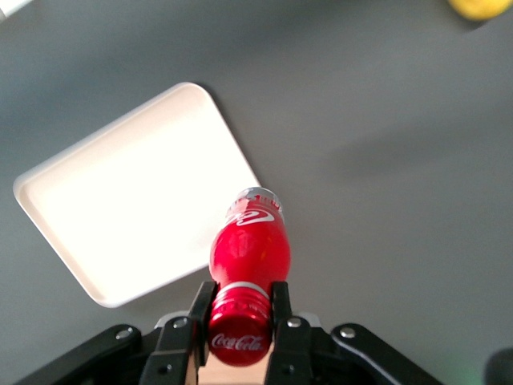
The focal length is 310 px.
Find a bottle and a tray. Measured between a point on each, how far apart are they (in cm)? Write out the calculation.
Bottle: pixel (248, 249), depth ≈ 16.3 cm
Tray: pixel (129, 200), depth ≈ 48.4 cm
Difference in the image plane ≈ 20.0 cm
Depth difference = 48.4 - 16.3 = 32.1 cm
Total distance = √(difference in the image plane² + depth difference²) = √(20.0² + 32.1²) = 37.8 cm
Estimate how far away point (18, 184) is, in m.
0.485
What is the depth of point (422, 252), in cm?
49.1
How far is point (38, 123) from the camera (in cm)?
45.6
